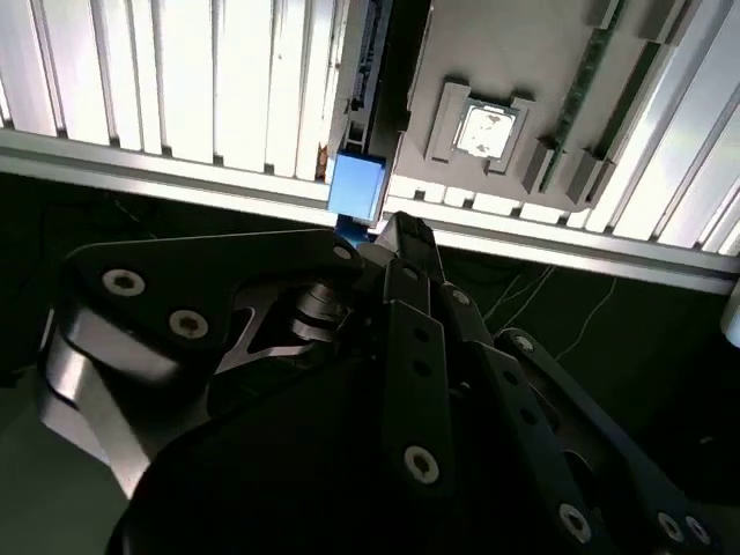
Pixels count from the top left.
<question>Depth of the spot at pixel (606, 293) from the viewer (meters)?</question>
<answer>It's roughly 1.427 m from the lens.</answer>
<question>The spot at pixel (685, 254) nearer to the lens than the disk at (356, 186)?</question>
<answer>no</answer>
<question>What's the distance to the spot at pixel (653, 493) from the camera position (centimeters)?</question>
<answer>Close to 8.7 cm.</answer>
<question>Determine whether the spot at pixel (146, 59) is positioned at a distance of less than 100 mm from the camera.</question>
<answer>no</answer>
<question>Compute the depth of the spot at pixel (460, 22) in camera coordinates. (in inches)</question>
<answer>Maybe 11.4 in.</answer>
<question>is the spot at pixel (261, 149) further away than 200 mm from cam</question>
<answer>yes</answer>
